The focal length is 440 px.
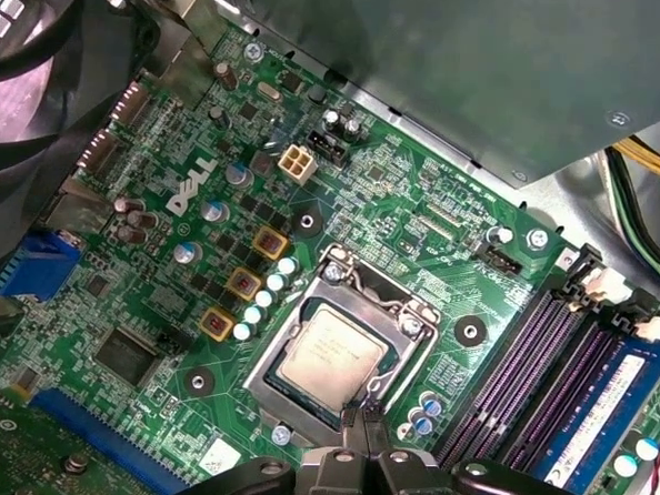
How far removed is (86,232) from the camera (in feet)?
0.555

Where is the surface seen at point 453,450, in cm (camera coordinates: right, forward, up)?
(4.5, 15.8, -7.4)

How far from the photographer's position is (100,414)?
6.74 inches

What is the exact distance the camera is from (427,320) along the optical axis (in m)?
0.165

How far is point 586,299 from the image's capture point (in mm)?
152

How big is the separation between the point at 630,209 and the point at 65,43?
0.185 meters

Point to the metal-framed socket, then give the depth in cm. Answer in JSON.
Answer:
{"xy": [278, 400], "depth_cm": 16.4}

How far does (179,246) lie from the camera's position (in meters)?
0.166

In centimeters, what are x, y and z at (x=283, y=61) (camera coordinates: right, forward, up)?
(-1.8, 17.7, 7.5)

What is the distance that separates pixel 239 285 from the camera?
16.5 centimetres

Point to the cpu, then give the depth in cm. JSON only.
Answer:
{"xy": [330, 354], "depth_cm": 16.3}

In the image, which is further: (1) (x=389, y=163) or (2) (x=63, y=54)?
(1) (x=389, y=163)

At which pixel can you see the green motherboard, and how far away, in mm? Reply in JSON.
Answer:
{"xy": [425, 221], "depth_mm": 170}

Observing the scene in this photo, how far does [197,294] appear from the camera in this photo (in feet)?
0.566

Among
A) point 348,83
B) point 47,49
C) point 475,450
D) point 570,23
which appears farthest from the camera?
point 348,83

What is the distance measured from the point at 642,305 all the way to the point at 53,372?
0.219 m

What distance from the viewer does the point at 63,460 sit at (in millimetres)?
144

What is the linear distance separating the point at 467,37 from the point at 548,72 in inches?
0.87

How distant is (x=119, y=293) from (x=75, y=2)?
106mm

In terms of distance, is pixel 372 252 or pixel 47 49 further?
pixel 372 252
